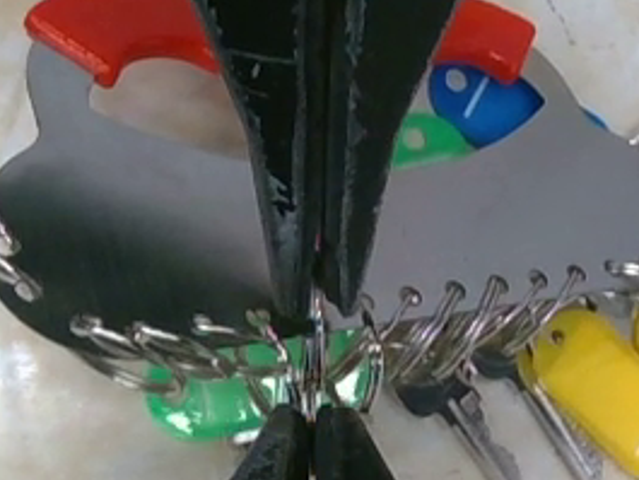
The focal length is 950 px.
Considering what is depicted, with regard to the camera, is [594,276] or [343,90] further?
[594,276]

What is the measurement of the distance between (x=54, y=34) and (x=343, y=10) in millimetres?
84

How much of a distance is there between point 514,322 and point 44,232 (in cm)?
8.7

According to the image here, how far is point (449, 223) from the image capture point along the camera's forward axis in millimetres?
184

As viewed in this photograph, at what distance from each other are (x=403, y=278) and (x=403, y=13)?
75 mm

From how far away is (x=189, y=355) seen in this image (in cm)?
15.4

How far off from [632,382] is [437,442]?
48mm

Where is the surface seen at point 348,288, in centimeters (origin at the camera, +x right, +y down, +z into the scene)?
(0.5, 0.8, 14.6)

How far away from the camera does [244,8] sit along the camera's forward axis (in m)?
0.11

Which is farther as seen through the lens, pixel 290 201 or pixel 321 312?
pixel 321 312

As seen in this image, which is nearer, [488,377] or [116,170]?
[116,170]

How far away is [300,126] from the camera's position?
0.12m

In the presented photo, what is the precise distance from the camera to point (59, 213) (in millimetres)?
155

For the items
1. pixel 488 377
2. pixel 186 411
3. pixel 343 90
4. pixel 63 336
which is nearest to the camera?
pixel 343 90

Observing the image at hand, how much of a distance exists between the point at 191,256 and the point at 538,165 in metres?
0.08

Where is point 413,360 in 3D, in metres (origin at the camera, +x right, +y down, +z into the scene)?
(0.018, 0.023, 0.175)

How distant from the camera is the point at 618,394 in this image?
0.21 metres

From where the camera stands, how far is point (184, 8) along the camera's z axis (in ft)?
0.60

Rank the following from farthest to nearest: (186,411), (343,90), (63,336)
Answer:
(186,411) → (63,336) → (343,90)

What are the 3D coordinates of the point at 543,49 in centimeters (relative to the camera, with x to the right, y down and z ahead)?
(5.5, -4.7, 23.4)

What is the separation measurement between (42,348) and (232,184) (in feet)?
0.19

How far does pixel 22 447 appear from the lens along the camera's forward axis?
0.612ft

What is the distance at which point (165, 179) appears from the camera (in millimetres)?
165
